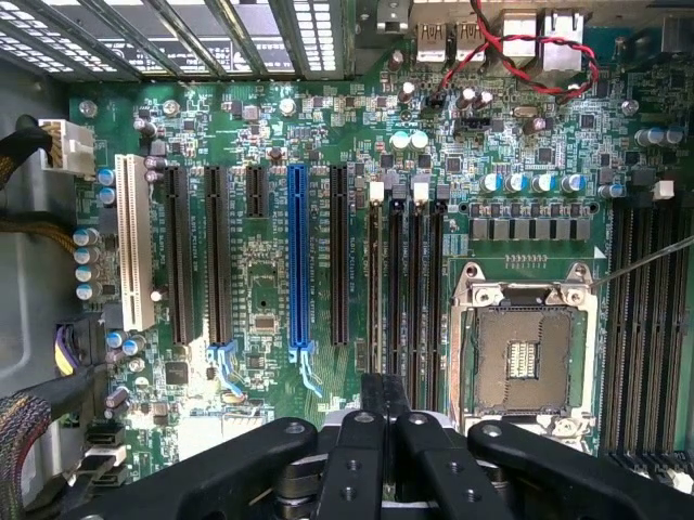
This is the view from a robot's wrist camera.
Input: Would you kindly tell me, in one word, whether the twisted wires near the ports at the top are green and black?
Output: Red
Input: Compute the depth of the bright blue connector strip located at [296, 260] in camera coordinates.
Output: 21.2 cm.
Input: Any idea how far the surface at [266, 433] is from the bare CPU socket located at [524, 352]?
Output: 16.5 cm.
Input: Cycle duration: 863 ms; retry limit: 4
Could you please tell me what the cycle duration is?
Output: It is 863 ms.
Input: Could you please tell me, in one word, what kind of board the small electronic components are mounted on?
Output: Motherboard
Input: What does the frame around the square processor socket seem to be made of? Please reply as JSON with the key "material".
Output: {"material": "metal"}
